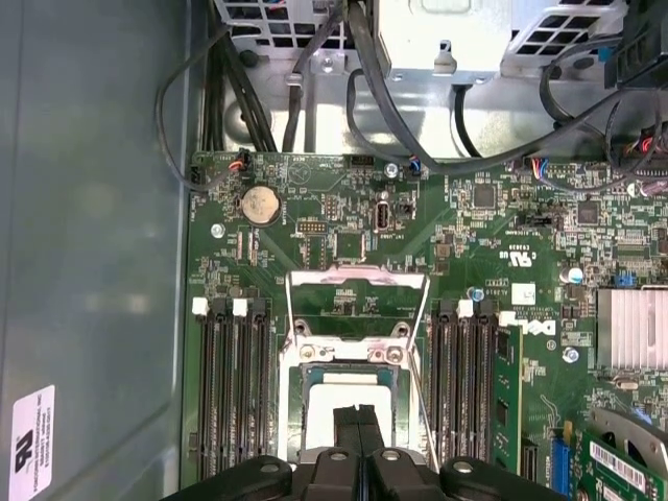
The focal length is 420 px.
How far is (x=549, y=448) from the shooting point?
22.4 centimetres

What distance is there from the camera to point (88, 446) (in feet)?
0.463

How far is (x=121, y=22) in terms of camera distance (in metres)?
0.154

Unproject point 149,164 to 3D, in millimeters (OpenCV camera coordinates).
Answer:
(-81, -40, 184)

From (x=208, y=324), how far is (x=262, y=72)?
151mm

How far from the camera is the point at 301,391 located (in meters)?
0.223

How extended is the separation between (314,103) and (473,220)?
0.114m

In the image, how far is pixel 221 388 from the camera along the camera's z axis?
0.725 ft

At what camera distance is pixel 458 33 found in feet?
0.487

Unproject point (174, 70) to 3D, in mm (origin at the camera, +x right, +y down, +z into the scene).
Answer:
(-79, -93, 207)

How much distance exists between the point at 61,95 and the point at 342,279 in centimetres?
14.6

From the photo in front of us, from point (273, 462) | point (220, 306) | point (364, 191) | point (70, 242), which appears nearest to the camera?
point (273, 462)

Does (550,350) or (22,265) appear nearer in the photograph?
(22,265)

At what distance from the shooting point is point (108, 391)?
0.153m

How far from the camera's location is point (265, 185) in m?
0.228

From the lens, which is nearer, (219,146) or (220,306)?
(220,306)

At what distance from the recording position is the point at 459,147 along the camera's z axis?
0.242 metres

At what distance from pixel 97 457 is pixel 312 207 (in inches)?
5.81

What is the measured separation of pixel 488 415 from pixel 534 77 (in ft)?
0.647

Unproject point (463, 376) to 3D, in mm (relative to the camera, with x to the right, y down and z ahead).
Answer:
(71, 65, 221)

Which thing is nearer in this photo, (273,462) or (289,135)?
(273,462)

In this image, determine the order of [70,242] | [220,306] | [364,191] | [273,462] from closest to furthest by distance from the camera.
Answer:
1. [273,462]
2. [70,242]
3. [220,306]
4. [364,191]

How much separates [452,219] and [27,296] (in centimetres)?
19.2
